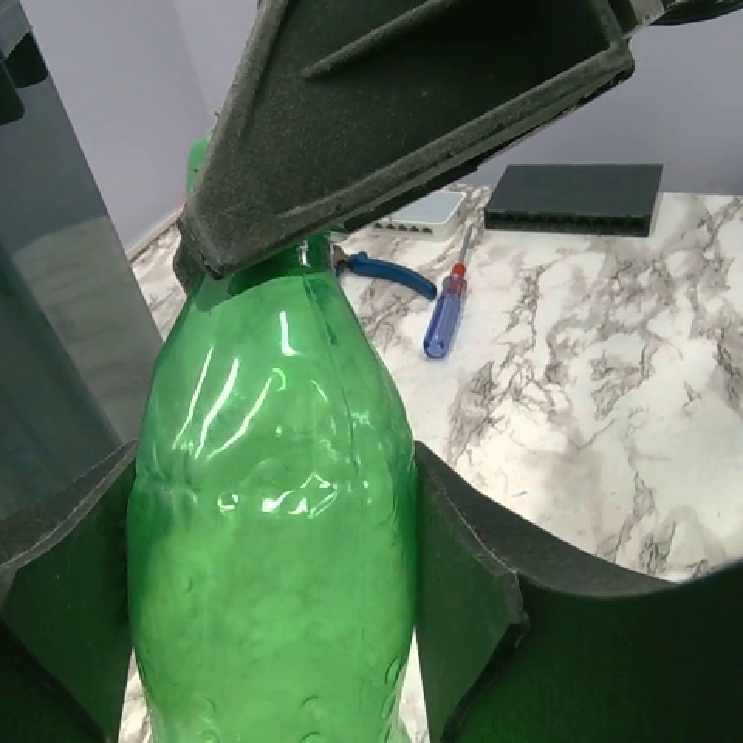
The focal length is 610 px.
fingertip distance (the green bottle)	1.8 inches
